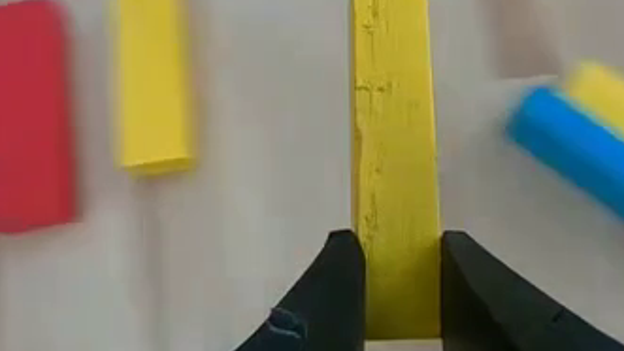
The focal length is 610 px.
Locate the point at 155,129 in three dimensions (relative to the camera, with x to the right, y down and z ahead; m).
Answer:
(-0.056, -0.017, 0.225)

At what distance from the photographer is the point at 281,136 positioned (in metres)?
0.24

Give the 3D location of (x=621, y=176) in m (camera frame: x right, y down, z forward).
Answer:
(0.106, 0.000, 0.203)

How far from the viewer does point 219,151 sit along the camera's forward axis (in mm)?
239

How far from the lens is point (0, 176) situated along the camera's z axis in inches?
8.85

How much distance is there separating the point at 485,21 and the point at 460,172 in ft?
0.22

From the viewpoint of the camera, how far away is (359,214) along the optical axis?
0.11m

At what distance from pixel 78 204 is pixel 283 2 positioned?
114 millimetres

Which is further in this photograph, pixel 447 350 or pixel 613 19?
pixel 613 19

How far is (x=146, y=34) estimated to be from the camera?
0.777 ft

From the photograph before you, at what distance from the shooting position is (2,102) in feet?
0.76

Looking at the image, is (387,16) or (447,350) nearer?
(447,350)

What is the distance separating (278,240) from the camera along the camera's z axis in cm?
22.7

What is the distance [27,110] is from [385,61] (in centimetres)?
16.6

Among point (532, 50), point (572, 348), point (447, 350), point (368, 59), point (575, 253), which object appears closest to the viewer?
point (572, 348)

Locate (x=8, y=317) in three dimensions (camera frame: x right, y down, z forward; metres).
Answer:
(-0.107, 0.050, 0.225)

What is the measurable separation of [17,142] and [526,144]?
7.38 inches

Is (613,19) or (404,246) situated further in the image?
(613,19)

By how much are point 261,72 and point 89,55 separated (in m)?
0.07

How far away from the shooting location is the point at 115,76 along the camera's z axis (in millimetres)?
231

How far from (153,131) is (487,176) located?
12.5 cm

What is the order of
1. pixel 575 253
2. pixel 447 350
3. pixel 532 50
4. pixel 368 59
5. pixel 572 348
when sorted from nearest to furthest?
pixel 572 348, pixel 447 350, pixel 368 59, pixel 575 253, pixel 532 50

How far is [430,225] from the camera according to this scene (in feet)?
0.35
